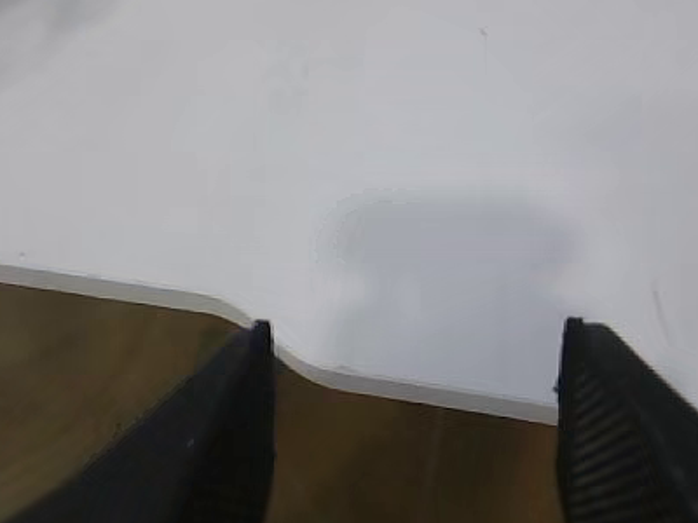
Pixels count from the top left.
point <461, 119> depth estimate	0.411 meters
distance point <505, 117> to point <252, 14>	0.149 meters
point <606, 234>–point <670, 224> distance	0.030 meters
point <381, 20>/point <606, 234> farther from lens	Point <381, 20>
